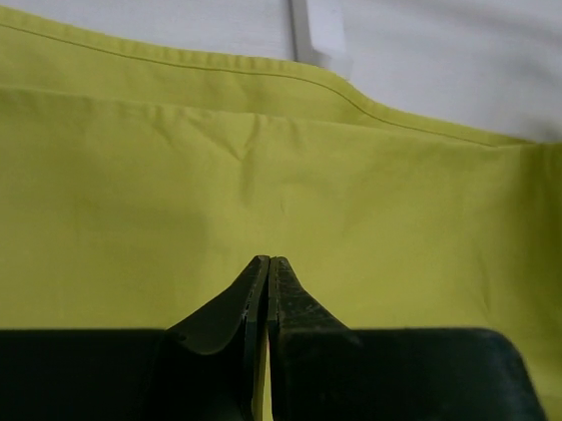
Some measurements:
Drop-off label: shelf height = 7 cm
Prompt: Camera distance of pixel (313, 7), in cm? Number only.
Response: 27.3

Prompt: How much distance separates the camera from pixel (195, 118), in cm? Number only.
Response: 22.8

Prompt: does the camera sit more than 70cm from pixel (446, 214)
Response: No.

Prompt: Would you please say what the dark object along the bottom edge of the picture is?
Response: It is a black gripper with two fingers.

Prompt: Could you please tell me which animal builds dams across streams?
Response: The beaver

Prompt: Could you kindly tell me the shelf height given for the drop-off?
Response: 7 cm

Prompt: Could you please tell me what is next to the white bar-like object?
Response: The yellow-green cloth

Prompt: Need depth of the yellow fabric at (261, 155) from the camera. (in cm) Number only.
Response: 23.6

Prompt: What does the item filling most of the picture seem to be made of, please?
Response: It seems to be made of woven fabric.

